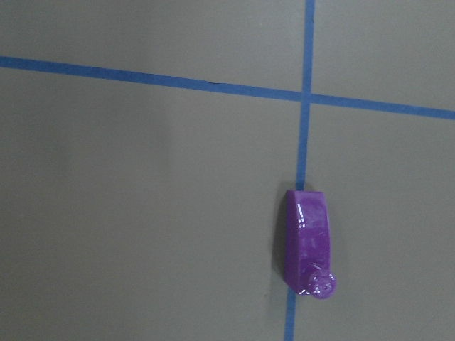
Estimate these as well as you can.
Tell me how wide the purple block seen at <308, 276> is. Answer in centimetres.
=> 4.2 centimetres
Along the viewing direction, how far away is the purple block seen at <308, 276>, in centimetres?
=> 28.9 centimetres
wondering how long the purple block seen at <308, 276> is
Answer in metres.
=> 0.093 metres
